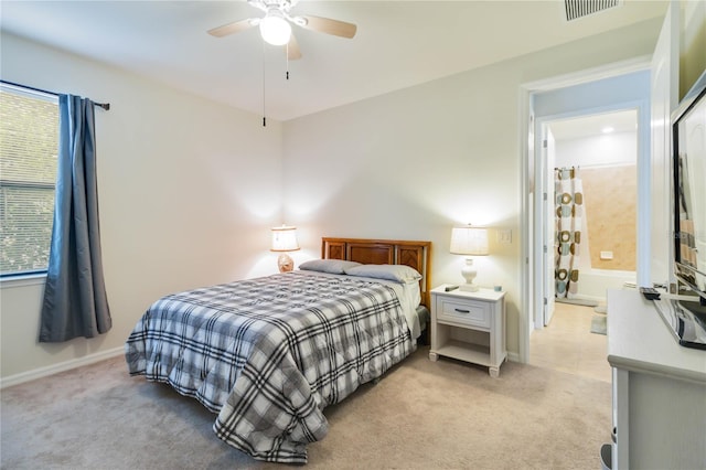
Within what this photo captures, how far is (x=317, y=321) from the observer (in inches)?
82.9

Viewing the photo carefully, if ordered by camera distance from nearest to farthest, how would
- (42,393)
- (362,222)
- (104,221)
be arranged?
(42,393)
(104,221)
(362,222)

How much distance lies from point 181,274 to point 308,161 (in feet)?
6.83

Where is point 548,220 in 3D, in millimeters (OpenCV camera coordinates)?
(2454, -187, 4141)

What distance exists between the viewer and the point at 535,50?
274 cm

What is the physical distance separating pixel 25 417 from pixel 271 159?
137 inches

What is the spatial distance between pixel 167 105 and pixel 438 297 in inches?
132

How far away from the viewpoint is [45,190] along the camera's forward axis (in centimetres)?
275

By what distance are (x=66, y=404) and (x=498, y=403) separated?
9.68ft

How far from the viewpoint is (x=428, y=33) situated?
249 centimetres

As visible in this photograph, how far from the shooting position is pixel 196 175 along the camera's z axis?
3.74 m

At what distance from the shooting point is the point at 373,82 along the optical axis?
3377 mm

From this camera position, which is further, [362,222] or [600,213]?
[600,213]

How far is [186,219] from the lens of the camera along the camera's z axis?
3.66 meters

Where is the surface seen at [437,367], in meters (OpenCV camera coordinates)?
(0.72, 1.13, 2.82)

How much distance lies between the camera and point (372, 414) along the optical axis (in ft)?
7.02

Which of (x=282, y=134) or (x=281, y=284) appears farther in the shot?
(x=282, y=134)

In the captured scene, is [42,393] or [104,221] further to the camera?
[104,221]

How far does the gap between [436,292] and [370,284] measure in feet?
1.95

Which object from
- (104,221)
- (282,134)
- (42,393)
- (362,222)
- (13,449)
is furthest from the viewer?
(282,134)

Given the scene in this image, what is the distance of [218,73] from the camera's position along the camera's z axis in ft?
10.4

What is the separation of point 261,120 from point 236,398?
12.0 ft

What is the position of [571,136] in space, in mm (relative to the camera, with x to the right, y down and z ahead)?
(3443, -1552, 5195)
